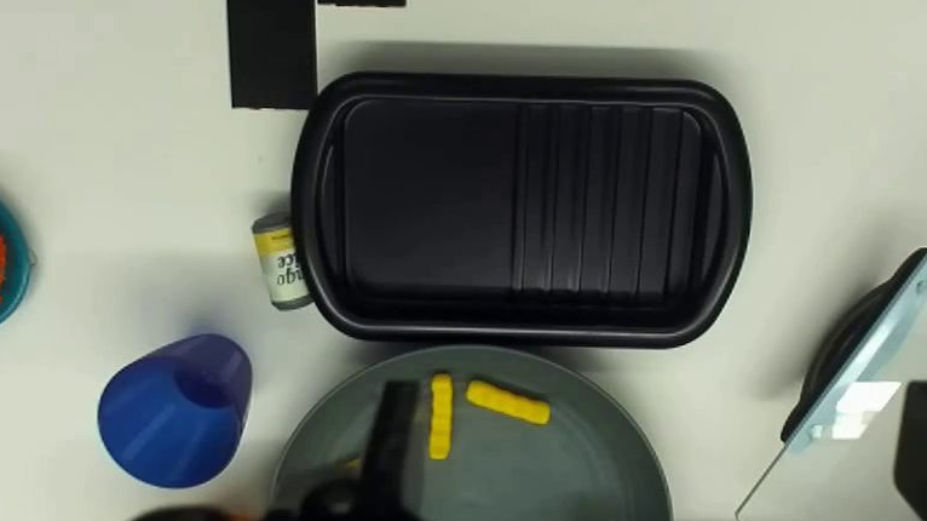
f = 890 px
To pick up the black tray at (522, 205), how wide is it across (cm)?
My estimate is 15.1 cm.
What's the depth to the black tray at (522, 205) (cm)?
It's about 53.0 cm away.
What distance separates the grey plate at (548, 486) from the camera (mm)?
About 581 mm.
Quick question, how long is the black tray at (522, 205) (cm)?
I'd say 25.9 cm.
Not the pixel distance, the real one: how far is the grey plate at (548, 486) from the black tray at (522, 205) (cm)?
I get 18.7 cm.
